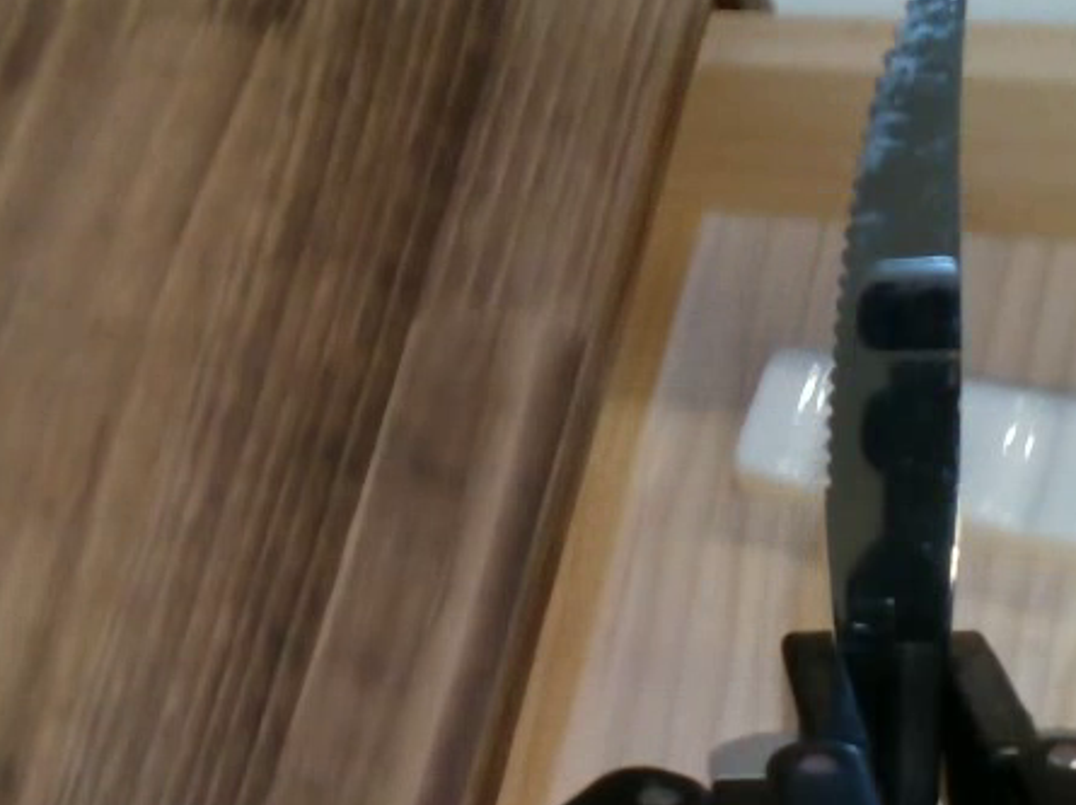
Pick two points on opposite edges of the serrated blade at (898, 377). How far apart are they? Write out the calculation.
Physical size ≈ 1.3 cm
Edges: (836, 375), (959, 379)
Size in pixels = sqrt((959 - 836)^2 + (379 - 375)^2) = 123 px
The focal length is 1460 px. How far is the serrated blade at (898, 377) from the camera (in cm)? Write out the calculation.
Distance = focal length * physical size / size in pixels = 1460 * 1.3 / 123 = 15.4 cm
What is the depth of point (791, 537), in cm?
43.7
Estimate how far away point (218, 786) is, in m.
0.346
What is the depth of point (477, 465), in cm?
35.0
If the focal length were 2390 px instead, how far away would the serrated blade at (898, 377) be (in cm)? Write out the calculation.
Distance = focal length * physical size / size in pixels = 2390 * 1.3 / 123 = 25.3 cm
